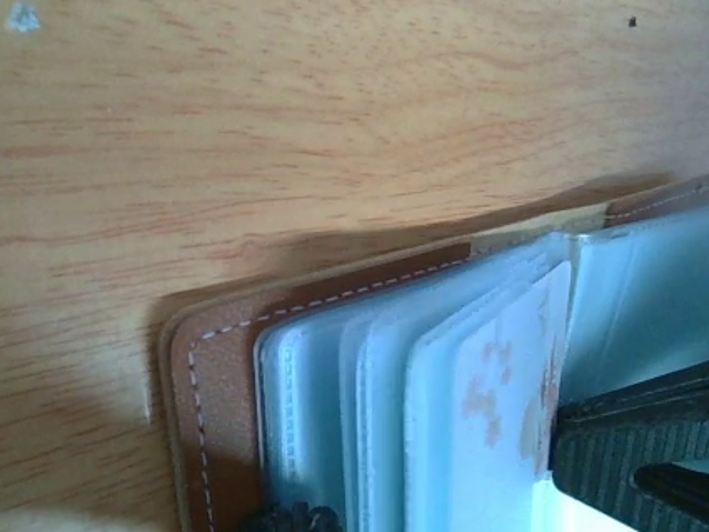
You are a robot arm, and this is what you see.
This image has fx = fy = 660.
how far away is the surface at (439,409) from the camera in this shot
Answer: About 10.1 centimeters.
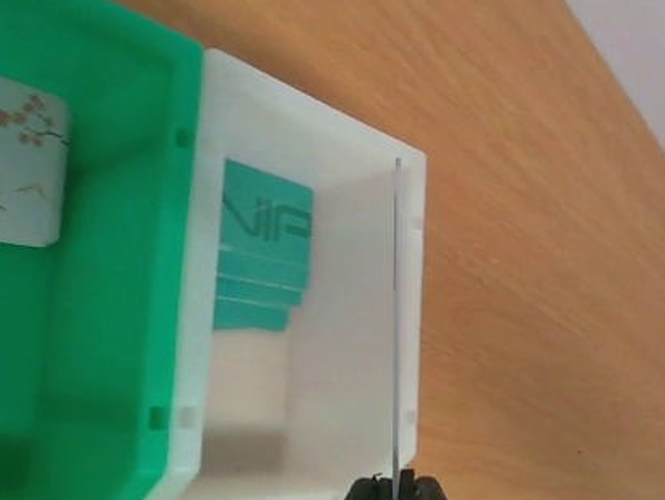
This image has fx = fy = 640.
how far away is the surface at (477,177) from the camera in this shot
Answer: About 47.4 centimeters.
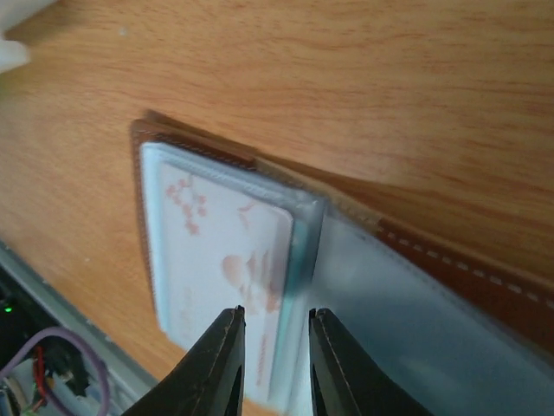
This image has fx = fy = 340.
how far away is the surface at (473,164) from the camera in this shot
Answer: About 7.0 centimeters.
